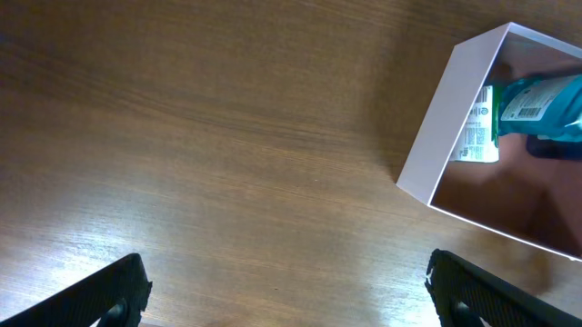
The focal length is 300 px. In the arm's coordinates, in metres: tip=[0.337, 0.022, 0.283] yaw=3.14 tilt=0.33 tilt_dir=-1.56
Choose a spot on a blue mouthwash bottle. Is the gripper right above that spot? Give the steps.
Blue mouthwash bottle: at (540, 105)
Where the gripper would land: (292, 161)
Gap right in the picture ≈ 0.248 m
Gap up in the picture ≈ 0.068 m
Picture right, in the arm's axes = (cos(yaw), sin(yaw)) = (cos(3.14), sin(3.14)) = (-1.000, 0.002)
Picture up, in the arm's axes = (-sin(yaw), cos(yaw)) = (-0.002, -1.000)
Move = gap right × picture right + gap up × picture up = 0.248 × (-1.000, 0.002) + 0.068 × (-0.002, -1.000) = (-0.248, -0.068) m
Target = tip + move = (0.337, 0.022) + (-0.248, -0.068) = (0.089, -0.046) m
Distance to move = √((-0.248)² + (-0.068)²) = 0.257 m
Lined up (within 0.02 m)? 0.257 ≥ 0.02, so no
